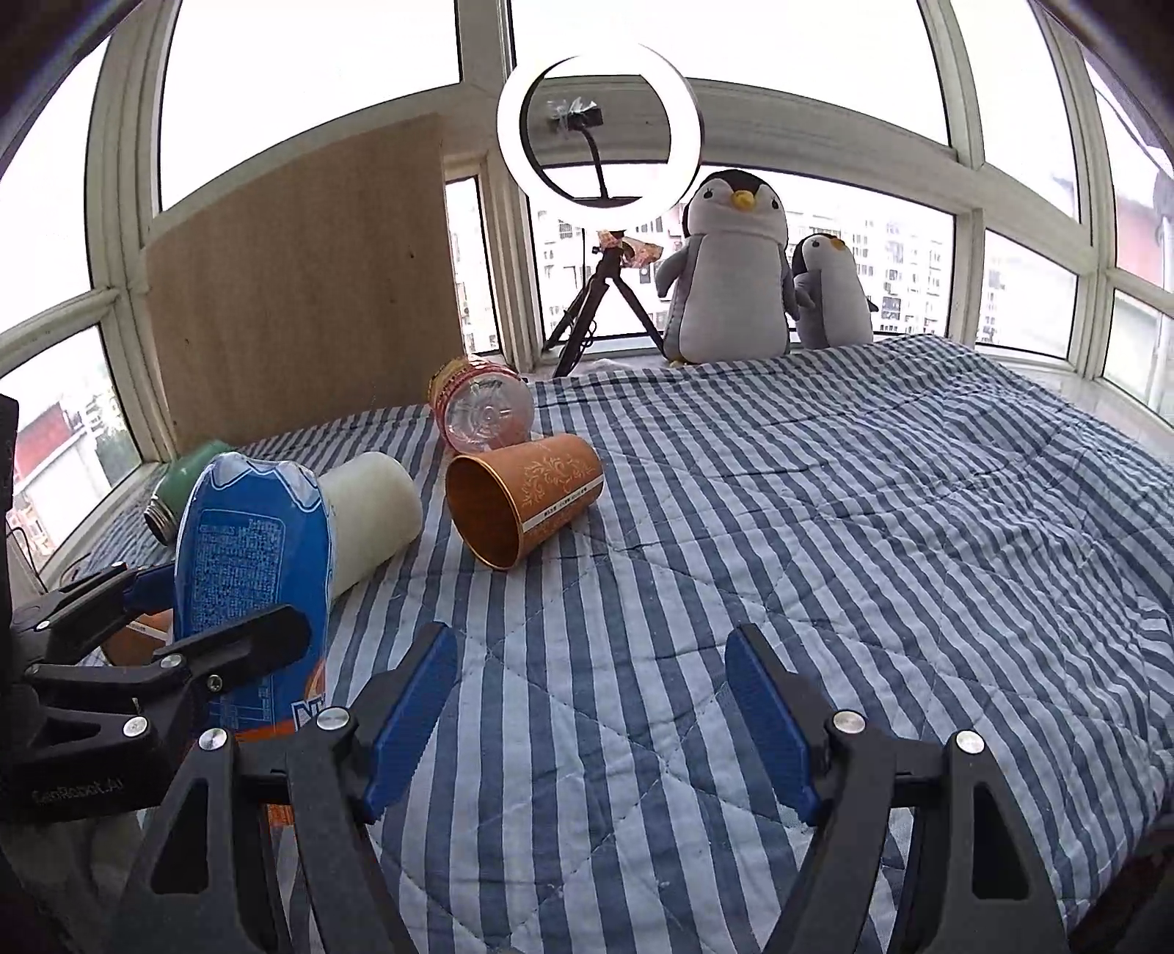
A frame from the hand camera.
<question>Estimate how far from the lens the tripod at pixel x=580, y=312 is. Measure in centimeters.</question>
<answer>approximately 51.6 centimeters</answer>
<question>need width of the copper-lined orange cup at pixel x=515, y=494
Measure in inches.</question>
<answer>approximately 2.4 inches</answer>
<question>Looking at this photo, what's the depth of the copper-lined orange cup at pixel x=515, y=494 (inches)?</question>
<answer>approximately 9.4 inches</answer>
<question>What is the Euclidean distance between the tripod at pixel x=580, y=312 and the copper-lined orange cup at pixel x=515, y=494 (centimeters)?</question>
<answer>approximately 36.1 centimeters</answer>
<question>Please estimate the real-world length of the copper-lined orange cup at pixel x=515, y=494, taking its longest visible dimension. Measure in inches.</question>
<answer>approximately 3.9 inches</answer>
